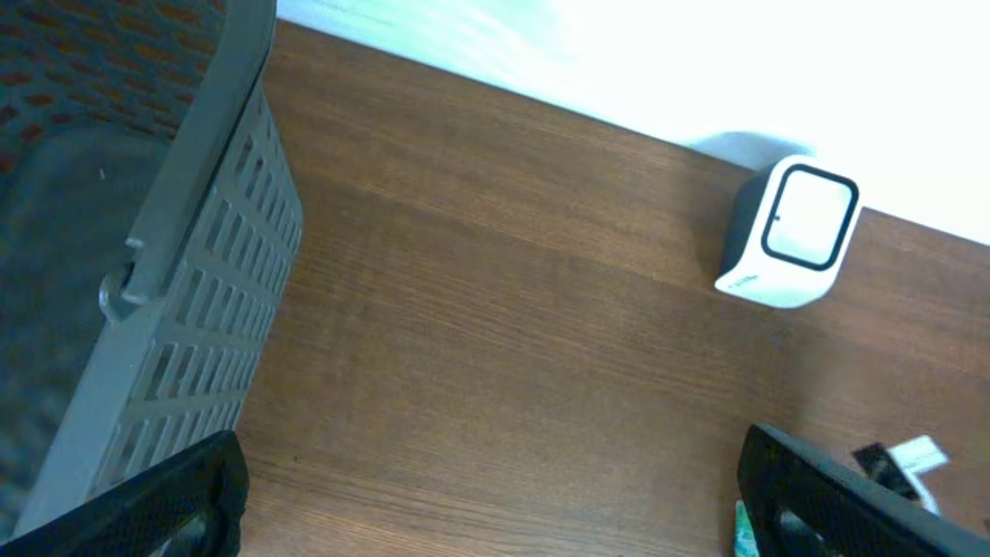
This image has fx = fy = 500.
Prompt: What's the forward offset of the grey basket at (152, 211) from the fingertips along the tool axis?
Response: Around 0.096 m.

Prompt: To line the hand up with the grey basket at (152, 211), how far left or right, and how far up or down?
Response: 0.120 m left; 0.018 m up.

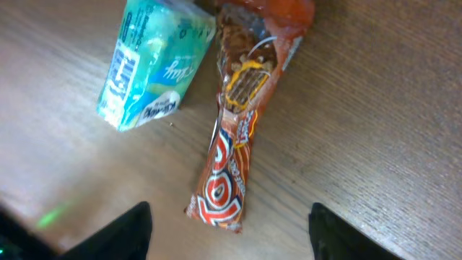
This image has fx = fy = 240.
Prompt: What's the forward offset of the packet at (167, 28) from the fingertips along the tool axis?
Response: Around 0.047 m.

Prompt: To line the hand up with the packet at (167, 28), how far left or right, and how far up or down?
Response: 0.029 m left; 0.069 m up.

